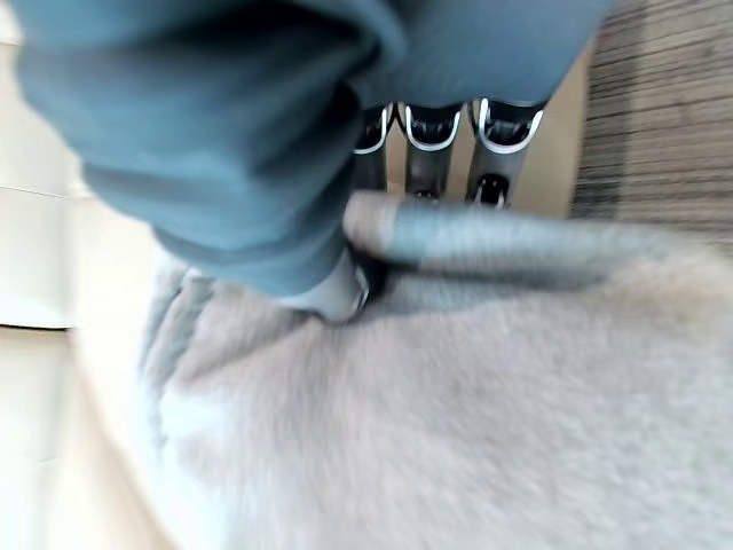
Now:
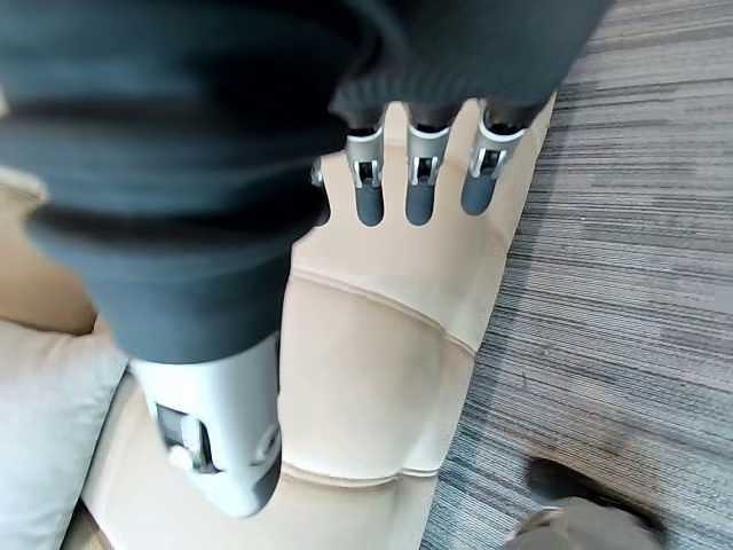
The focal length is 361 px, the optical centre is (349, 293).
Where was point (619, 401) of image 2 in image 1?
out of view
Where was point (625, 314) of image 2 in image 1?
out of view
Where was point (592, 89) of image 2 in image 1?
out of view
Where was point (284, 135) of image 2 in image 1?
on the gripper
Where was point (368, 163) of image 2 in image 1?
moved
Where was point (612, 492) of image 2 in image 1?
out of view
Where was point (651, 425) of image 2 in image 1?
out of view
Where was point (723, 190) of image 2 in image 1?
out of view
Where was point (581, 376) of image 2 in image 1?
out of view
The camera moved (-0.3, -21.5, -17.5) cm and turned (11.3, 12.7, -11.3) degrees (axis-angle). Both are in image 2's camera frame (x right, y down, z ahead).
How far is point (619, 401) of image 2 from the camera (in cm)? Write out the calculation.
Match in image 1: out of view, so can't triangulate
Depth ≈ 58.8 cm
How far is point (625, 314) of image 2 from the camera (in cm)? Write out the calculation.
Match in image 1: out of view, so can't triangulate
Depth ≈ 62.0 cm
